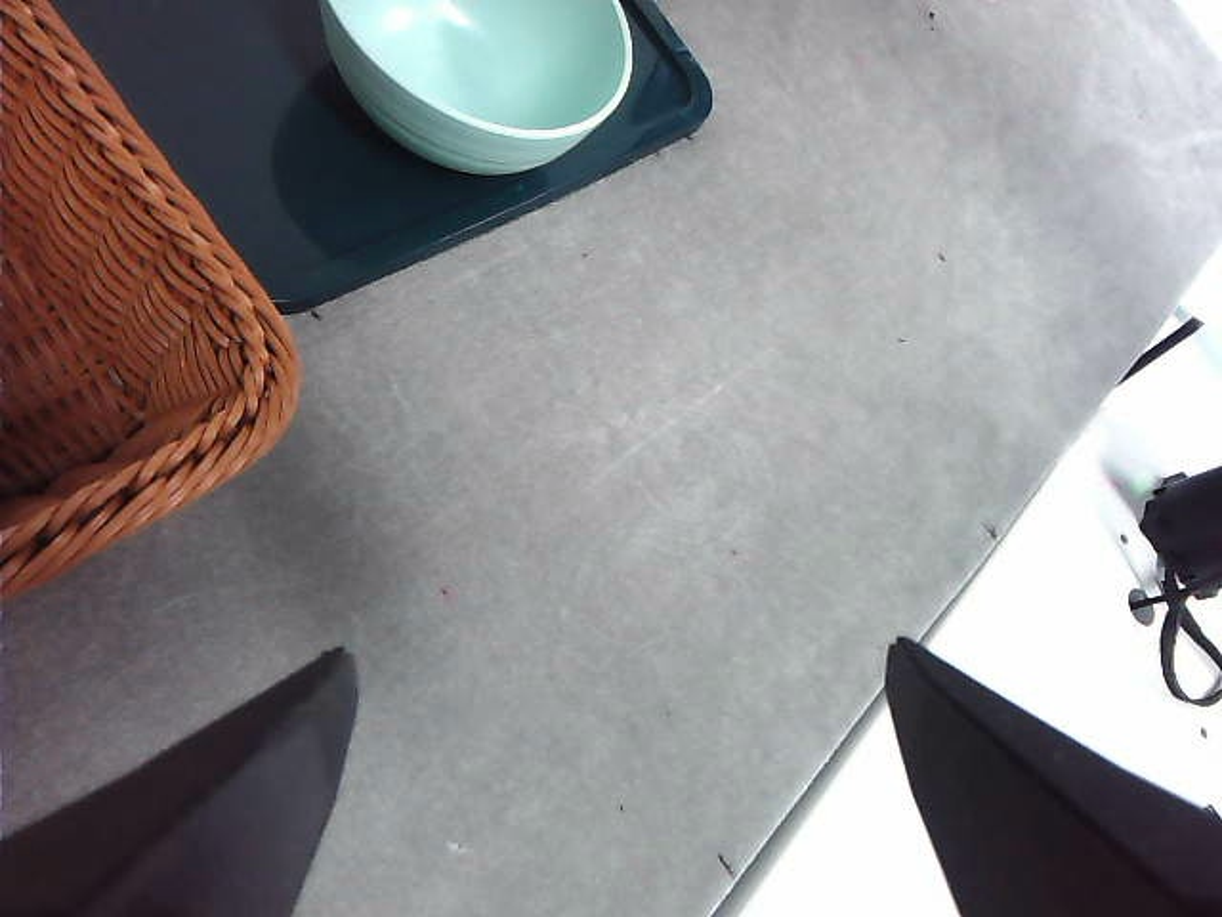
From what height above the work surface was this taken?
0.294 m
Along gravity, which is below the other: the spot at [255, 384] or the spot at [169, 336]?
The spot at [169, 336]
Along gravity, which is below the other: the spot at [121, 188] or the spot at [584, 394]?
The spot at [584, 394]
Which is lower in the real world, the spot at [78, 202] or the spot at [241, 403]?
The spot at [78, 202]
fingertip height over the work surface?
0.182 m
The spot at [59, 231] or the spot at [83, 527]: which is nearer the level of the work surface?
The spot at [59, 231]
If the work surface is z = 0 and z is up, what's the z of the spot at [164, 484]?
0.061 m
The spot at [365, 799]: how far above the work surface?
0.000 m
